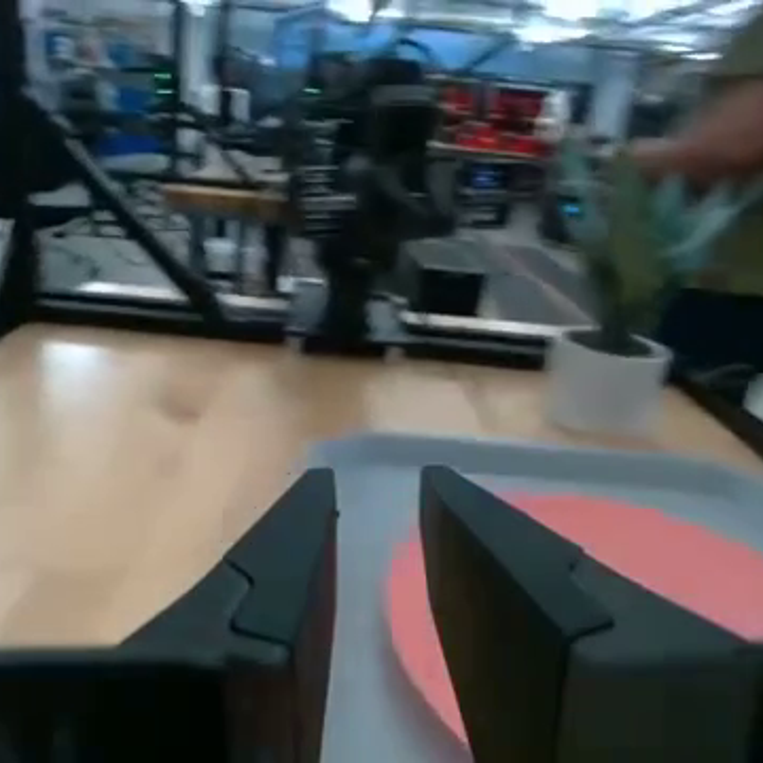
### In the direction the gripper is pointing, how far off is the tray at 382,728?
Approximately 5 in.

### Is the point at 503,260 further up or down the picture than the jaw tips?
Up.

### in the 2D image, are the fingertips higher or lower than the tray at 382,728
Higher.

